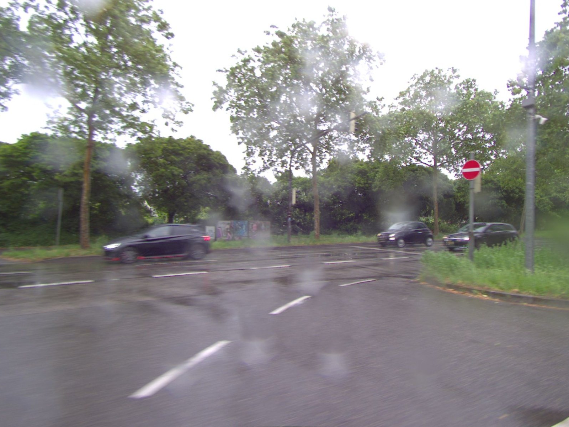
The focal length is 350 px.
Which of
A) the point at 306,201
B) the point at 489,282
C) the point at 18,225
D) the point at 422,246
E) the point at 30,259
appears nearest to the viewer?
the point at 489,282

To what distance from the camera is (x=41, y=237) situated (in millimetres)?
19730

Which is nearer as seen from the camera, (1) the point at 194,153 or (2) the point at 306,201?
(1) the point at 194,153

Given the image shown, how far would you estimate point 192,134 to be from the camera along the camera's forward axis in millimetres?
24104

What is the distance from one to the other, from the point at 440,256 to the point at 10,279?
2210 centimetres

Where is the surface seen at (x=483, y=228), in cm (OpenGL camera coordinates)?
(598, -43, -1038)

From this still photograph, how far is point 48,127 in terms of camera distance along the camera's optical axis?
1701 cm

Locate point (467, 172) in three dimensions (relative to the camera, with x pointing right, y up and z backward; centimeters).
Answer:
(559, 120, -1058)

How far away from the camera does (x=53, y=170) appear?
2026 centimetres

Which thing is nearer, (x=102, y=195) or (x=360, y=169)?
(x=102, y=195)

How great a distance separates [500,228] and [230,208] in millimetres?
19668

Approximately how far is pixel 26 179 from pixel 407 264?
20348 millimetres

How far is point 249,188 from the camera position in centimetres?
3026

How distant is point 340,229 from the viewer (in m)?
30.6

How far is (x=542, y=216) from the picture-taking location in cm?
4622

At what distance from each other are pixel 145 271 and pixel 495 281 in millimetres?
11584

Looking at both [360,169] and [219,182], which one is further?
[360,169]

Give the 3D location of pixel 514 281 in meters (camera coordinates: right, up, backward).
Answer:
(4.95, -1.40, -7.39)

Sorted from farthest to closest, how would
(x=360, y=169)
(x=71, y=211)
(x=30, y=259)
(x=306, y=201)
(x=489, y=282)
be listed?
(x=360, y=169) → (x=306, y=201) → (x=71, y=211) → (x=30, y=259) → (x=489, y=282)

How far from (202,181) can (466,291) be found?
691 inches

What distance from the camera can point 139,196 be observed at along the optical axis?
74.5 ft

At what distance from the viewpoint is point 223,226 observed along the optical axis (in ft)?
80.0

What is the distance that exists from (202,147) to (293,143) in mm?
5863
